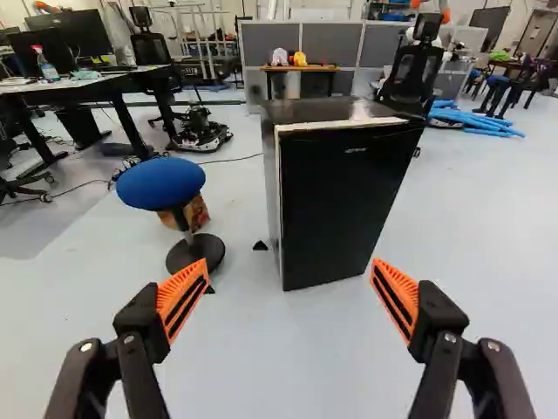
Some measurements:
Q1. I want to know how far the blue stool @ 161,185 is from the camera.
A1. Depth: 31in.

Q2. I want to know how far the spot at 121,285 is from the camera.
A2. Depth: 42in.

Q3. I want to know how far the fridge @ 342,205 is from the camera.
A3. Depth: 30in.

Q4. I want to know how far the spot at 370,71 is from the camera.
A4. Depth: 118in.

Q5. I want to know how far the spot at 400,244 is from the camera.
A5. Depth: 51in.

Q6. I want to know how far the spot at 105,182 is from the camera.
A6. Depth: 73in.

